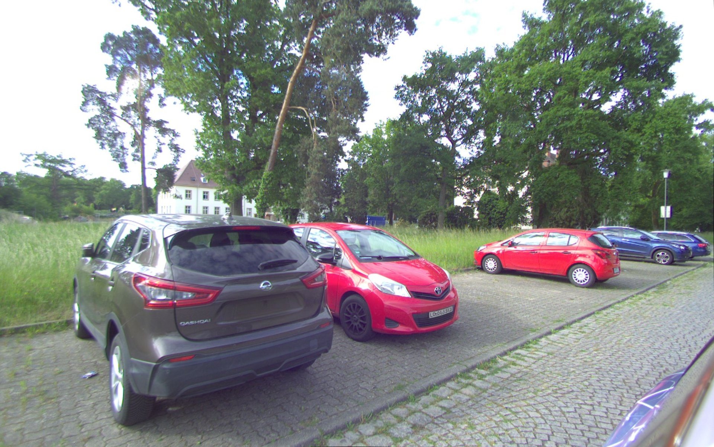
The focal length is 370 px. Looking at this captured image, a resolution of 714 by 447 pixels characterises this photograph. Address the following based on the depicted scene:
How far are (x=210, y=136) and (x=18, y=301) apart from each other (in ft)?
86.4

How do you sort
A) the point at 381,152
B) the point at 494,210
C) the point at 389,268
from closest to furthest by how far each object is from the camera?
1. the point at 389,268
2. the point at 381,152
3. the point at 494,210

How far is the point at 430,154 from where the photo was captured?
3362 centimetres

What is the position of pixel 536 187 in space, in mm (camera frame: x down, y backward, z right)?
(-3022, -37149, 18554)

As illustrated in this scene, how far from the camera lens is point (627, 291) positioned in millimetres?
8875

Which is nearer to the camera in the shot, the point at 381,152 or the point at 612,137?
the point at 612,137

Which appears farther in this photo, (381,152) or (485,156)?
(381,152)

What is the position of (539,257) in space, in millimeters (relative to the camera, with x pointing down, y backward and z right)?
(1040, -10464, 5315)

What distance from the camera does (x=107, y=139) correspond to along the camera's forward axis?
4050 cm

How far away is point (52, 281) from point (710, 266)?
2222cm

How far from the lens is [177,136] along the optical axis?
40.9 metres

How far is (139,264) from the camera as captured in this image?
2.90 m

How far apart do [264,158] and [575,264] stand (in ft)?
83.9

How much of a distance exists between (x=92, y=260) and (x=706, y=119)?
259ft

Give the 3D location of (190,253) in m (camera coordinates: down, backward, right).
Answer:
(0.30, -3.37, -1.48)

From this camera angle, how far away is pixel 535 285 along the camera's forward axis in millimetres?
9611

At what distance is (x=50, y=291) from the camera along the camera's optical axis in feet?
18.6

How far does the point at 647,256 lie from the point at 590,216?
40.0 meters

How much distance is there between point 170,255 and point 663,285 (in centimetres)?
1254

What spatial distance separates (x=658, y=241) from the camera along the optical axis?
16.5 metres

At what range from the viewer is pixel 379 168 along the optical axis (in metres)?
52.8

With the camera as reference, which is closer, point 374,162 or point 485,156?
point 485,156

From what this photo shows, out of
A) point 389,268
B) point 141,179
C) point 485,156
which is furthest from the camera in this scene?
point 141,179
